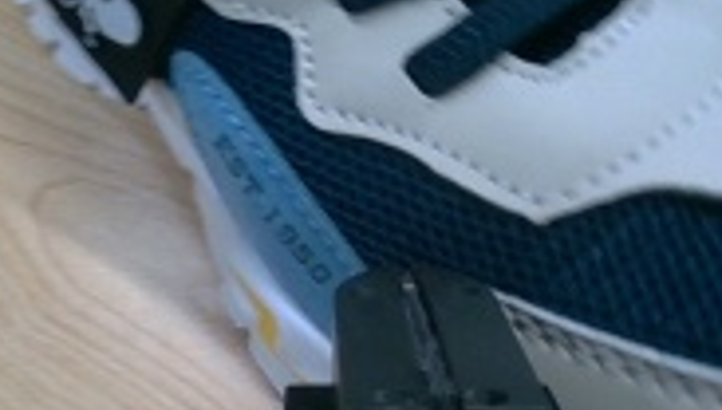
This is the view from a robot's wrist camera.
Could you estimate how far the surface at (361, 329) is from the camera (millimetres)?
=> About 90 millimetres
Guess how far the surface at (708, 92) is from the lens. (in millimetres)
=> About 131 millimetres
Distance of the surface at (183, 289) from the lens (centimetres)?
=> About 16.1 centimetres
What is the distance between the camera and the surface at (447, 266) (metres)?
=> About 0.108 metres
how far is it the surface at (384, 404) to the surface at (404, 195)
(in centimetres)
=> About 5.6 centimetres
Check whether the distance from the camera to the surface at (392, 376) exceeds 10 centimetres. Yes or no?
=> No
